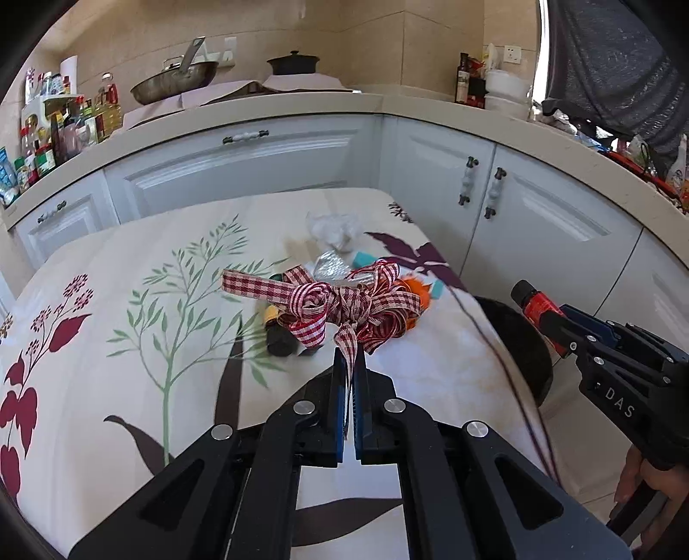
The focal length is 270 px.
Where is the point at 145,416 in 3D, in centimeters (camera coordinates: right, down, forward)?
(-14.4, 9.0, 12.9)

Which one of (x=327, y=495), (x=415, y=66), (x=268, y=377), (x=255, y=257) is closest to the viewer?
(x=327, y=495)

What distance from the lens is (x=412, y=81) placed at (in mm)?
690

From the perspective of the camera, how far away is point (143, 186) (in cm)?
48.0

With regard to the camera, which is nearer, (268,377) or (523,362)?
(268,377)

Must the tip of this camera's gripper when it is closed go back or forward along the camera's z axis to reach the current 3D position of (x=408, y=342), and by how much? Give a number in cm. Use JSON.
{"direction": "forward", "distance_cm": 6.3}

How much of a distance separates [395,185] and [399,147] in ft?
0.404

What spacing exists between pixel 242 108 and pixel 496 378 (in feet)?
2.272

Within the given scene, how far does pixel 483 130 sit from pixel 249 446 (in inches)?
23.14

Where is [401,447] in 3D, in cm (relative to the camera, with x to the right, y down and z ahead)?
(1.5, 4.5, 6.4)

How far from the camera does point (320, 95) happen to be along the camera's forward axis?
0.550 meters

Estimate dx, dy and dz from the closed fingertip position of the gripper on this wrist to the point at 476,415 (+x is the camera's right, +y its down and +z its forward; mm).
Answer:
(86, 49, 16)

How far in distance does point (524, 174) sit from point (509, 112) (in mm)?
511

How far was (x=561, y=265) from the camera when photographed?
382 mm

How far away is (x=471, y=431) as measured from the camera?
2.44 inches

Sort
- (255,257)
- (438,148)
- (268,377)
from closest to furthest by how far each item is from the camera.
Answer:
(268,377), (255,257), (438,148)

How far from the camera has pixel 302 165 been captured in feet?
2.217

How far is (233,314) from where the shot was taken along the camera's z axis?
210 mm

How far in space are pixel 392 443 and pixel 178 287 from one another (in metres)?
0.254

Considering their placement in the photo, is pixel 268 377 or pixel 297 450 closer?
pixel 297 450

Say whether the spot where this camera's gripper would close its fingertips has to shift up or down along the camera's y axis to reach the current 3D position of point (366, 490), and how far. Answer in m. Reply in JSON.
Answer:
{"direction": "down", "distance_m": 0.076}

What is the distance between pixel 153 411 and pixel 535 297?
0.291 meters

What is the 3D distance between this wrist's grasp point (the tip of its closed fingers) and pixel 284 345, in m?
0.061

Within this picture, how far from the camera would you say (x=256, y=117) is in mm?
518

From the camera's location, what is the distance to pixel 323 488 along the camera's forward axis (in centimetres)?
11.5

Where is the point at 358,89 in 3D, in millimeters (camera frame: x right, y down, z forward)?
(42, -845, 884)

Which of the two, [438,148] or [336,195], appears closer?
[336,195]
